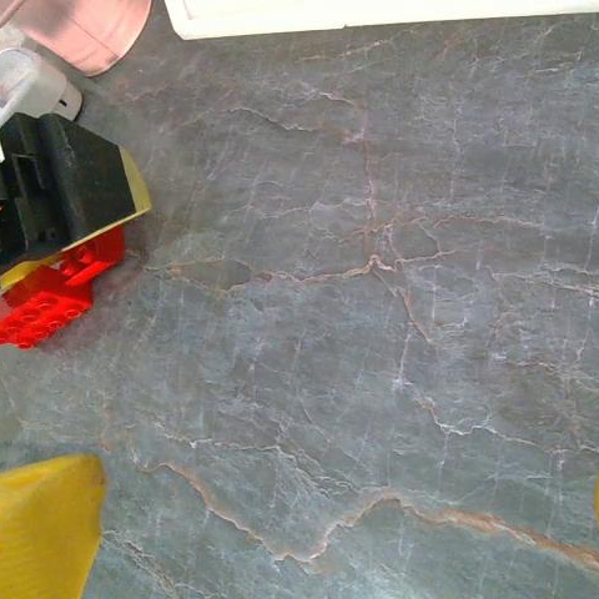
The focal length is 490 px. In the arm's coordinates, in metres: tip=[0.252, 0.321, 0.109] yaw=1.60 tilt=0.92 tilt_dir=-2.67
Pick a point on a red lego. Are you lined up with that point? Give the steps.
Red lego: pixel (51, 295)
Spot straight below the gripper: (480, 475)
Error right in the picture: about -0.225 m
Error up in the picture: about 0.097 m
Picture right, in the arm's axes = (cos(yaw), sin(yaw)) = (cos(1.60), sin(1.60)) = (-0.029, 1.000)
Picture up, in the arm's axes = (-sin(yaw), cos(yaw)) = (-1.000, -0.029)
Move = error right * picture right + error up * picture up = -0.225 * (-0.029, 1.000) + 0.097 * (-1.000, -0.029) = (-0.090, -0.228) m
New position = tip + move = (0.252, 0.321) + (-0.090, -0.228) = (0.162, 0.093) m
Distance to move = sqrt((-0.090)^2 + (-0.228)^2) = 0.245 m
Lined up (within 0.02 m)? 0.245 >= 0.02, so no
